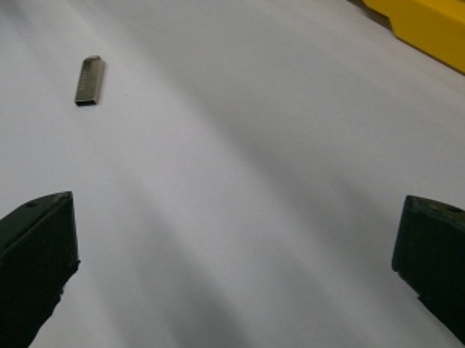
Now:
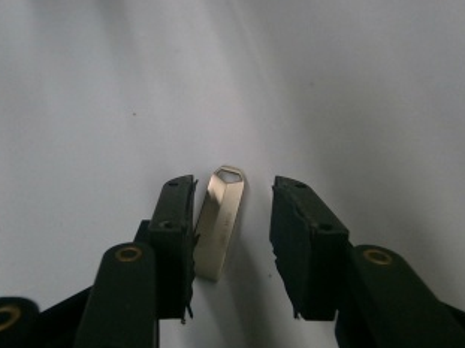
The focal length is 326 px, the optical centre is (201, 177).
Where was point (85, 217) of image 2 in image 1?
[16, 105]
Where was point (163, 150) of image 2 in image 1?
[57, 65]
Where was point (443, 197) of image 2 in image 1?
[210, 38]
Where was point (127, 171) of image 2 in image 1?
[38, 79]
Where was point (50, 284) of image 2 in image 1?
out of view
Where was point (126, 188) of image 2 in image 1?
[38, 87]
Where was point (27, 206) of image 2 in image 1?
out of view
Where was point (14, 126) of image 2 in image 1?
out of view
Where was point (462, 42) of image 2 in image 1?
out of view
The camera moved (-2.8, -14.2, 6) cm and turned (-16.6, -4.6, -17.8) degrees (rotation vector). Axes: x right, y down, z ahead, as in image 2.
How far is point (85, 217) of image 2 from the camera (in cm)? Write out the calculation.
In image 1: (16, 105)
Lens distortion: small
Without the rotation = (16, 105) rotated by (16.6, 4.6, 17.8) degrees = (75, -55)
Disparity in y = -55 − 217 = -272 px
Pixels from centre = -55 − 177 = -232 px
Depth = (focal length × move down − pixels from centre × move ahead) / disparity = (326 × (-14.2) − (-232) × 6) / (-272) = (-4629.2 − (-1392)) / (-272) = -3237.2 / (-272) = 11.9 cm
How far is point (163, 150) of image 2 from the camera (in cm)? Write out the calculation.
In image 1: (57, 65)
Lens distortion: small
Without the rotation = (57, 65) rotated by (16.6, 4.6, 17.8) degrees = (127, -93)
Disparity in y = -93 − 150 = -243 px
Pixels from centre = -93 − 177 = -270 px
Depth = (focal length × move down − pixels from centre × move ahead) / disparity = (326 × (-14.2) − (-270) × 6) / (-243) = (-4629.2 − (-1620)) / (-243) = -3009.2 / (-243) = 12.4 cm
